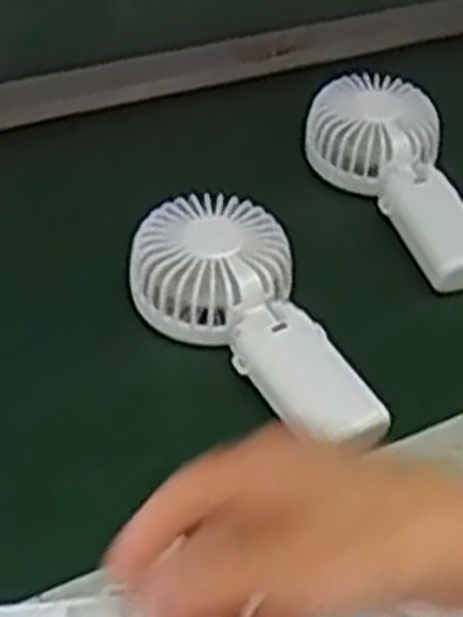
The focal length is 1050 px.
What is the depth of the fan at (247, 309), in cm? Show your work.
Opposite edges: (134, 234), (392, 418)
Real size: about 16.8 cm
Size in the image = sqrt((392 - 134)^2 + (418 - 234)^2) = 317 px
Depth = focal length * real size / size in the image = 1050 * 16.8 / 317 = 55.6 cm
